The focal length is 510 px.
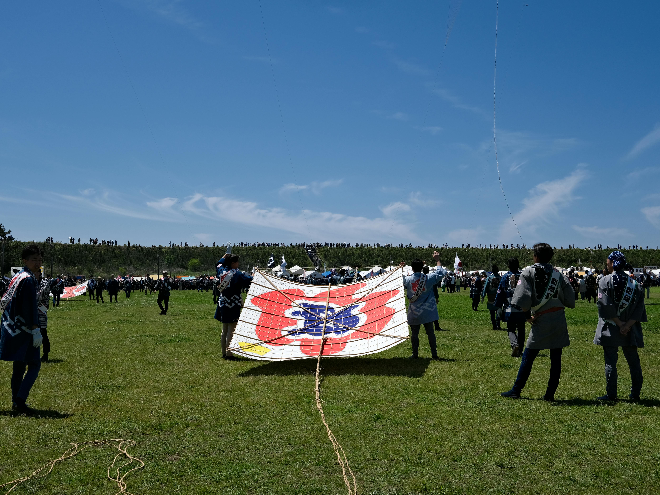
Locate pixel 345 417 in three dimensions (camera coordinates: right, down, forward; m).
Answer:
(0.18, 1.99, 5.92)

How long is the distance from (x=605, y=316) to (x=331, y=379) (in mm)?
4102

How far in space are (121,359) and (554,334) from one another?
8233 millimetres

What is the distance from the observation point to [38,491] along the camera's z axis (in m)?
3.97

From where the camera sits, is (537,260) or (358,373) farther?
(358,373)

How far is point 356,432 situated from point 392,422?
1.80 ft

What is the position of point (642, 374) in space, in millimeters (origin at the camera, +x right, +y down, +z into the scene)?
(4519, 1839, 7291)

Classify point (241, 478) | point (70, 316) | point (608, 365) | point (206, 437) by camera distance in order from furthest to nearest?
point (70, 316)
point (608, 365)
point (206, 437)
point (241, 478)

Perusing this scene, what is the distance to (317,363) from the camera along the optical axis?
8416 millimetres

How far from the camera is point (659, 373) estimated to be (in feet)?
27.5

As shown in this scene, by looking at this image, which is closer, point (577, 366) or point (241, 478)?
point (241, 478)

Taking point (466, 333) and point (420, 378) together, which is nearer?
point (420, 378)

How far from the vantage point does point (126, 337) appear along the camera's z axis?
1387 cm

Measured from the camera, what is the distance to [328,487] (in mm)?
3968

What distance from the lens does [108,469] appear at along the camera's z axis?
14.3 feet

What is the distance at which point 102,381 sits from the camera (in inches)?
323

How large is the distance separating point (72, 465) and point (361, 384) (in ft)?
14.0

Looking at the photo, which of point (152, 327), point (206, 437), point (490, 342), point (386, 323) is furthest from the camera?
point (152, 327)

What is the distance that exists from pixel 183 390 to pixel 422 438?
3.95 m

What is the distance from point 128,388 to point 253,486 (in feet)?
14.4

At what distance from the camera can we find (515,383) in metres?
6.65

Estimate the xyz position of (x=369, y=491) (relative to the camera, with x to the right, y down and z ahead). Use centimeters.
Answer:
(30, 187, 389)

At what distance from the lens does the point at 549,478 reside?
13.3 feet
